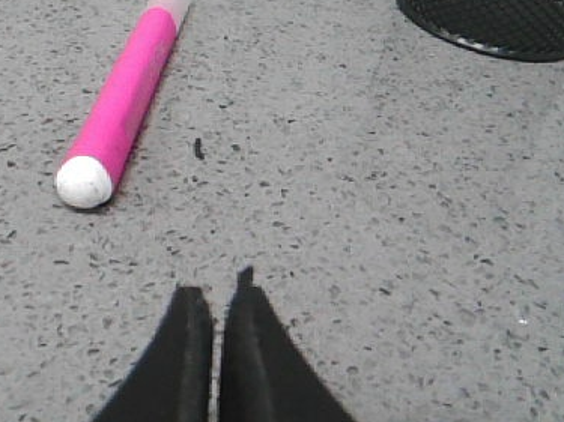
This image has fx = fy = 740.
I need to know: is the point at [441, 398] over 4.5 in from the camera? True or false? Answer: true
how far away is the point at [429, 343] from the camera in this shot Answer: Roughly 7.1 in.
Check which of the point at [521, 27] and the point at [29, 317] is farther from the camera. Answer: the point at [521, 27]
